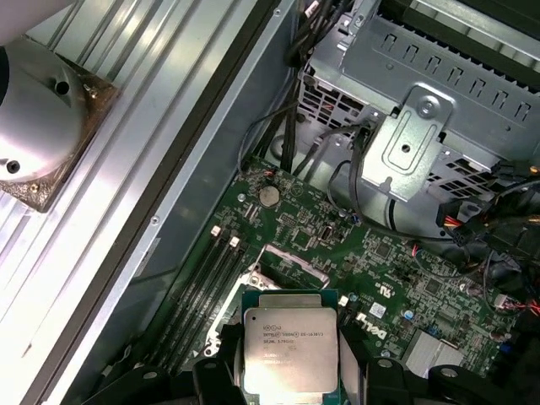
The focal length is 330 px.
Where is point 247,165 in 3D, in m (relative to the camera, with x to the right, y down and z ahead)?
(-0.022, -0.041, 0.334)

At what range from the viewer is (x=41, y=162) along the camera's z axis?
0.337m

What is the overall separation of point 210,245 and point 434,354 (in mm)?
234

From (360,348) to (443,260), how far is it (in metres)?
0.241

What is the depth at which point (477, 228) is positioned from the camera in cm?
23.8

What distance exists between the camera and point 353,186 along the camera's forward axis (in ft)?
0.873

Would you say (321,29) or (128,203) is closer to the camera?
(321,29)

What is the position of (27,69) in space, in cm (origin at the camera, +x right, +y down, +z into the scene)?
(-22.2, -12.6, 30.1)

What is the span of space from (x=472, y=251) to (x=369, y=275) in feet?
0.327

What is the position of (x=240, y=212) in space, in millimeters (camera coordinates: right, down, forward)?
(-29, 5, 332)

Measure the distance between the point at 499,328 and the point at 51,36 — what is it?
568 mm

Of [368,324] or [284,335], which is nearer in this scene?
[284,335]

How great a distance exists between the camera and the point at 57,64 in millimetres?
338

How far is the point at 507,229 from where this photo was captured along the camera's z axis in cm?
24.9

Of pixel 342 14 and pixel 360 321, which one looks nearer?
pixel 342 14

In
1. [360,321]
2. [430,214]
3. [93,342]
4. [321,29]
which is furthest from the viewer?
[430,214]

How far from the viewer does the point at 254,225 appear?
1.083 ft

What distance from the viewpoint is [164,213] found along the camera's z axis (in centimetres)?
18.3

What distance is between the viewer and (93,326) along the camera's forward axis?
178 mm

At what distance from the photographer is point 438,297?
12.58 inches

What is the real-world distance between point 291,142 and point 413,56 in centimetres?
13.4

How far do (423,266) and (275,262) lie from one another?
0.473 feet

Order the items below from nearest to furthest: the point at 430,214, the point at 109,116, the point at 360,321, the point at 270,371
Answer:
the point at 270,371, the point at 360,321, the point at 430,214, the point at 109,116
